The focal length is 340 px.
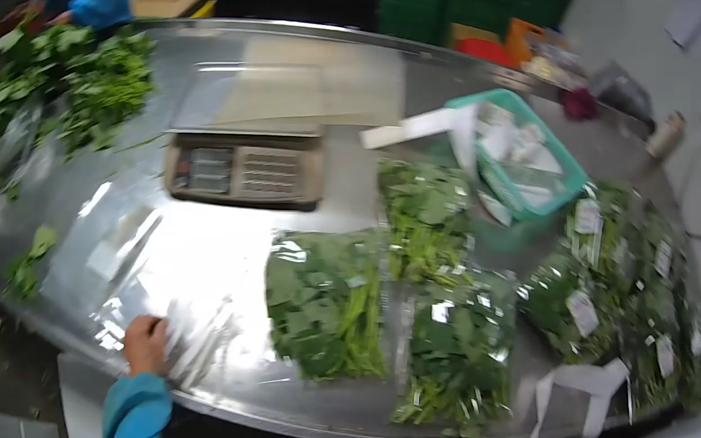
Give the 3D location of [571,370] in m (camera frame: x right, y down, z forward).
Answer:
(0.435, 0.304, 0.522)

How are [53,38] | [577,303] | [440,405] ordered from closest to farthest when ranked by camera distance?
[440,405], [577,303], [53,38]

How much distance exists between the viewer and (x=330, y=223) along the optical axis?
2.257 feet

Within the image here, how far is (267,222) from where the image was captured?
667mm

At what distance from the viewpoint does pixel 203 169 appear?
2.171ft

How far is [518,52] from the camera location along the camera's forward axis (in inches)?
62.53

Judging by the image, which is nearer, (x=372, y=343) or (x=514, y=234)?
(x=372, y=343)

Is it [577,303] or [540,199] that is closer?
[577,303]

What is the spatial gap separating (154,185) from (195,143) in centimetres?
14.2

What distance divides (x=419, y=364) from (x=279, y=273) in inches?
11.02

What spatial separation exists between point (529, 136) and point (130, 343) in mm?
978

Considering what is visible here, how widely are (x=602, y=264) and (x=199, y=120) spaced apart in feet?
3.064

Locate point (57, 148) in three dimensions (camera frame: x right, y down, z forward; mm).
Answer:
(-833, -185, 696)

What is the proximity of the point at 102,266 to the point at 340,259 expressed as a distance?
1.603ft

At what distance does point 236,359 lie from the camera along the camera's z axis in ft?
1.795

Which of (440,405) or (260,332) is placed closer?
(440,405)

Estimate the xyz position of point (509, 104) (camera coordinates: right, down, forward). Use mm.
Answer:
(438, -302, 825)

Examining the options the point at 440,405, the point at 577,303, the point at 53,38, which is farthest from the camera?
the point at 53,38

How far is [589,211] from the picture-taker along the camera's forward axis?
68.0 centimetres

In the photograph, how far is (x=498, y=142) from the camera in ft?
2.545

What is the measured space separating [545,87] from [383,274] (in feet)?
3.200

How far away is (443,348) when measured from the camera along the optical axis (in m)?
0.519

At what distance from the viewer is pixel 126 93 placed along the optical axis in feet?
2.478
